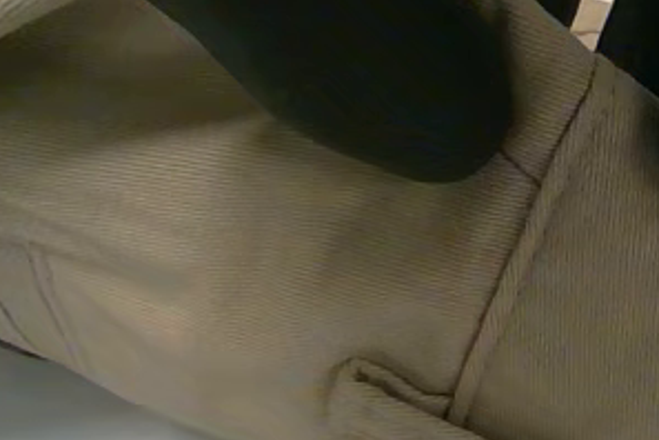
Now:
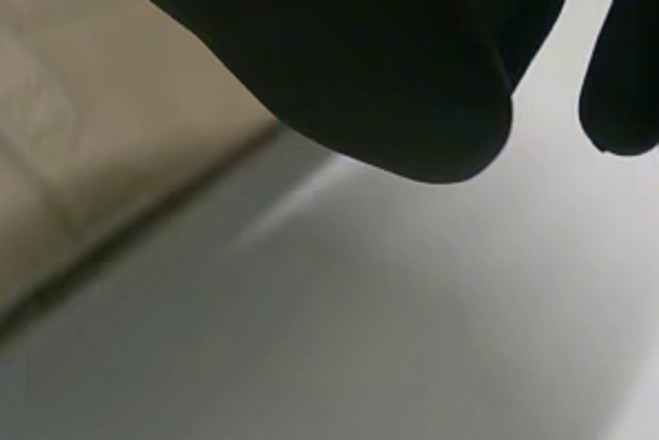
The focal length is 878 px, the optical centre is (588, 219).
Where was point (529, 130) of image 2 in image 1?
out of view
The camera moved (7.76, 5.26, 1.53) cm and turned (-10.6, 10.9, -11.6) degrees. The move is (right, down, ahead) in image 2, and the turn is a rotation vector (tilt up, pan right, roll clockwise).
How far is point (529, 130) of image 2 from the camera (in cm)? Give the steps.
In image 1: out of view, so can't triangulate
Depth ≈ 30.5 cm
